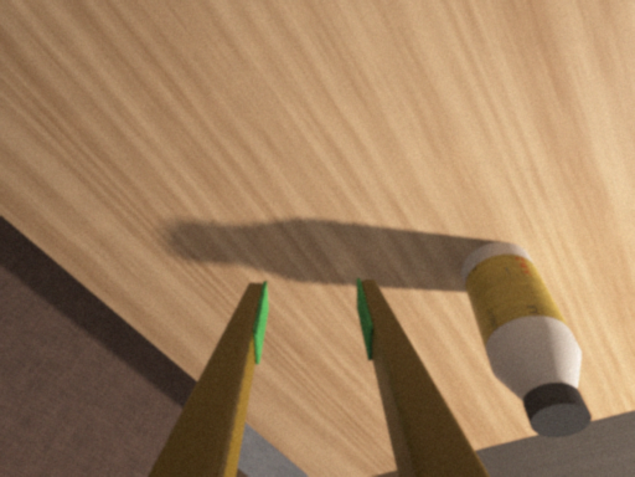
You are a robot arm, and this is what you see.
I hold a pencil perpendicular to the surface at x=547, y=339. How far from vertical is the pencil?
Approx. 64°
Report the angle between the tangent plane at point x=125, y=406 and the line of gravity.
Approx. 0°
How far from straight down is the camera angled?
Approx. 35°
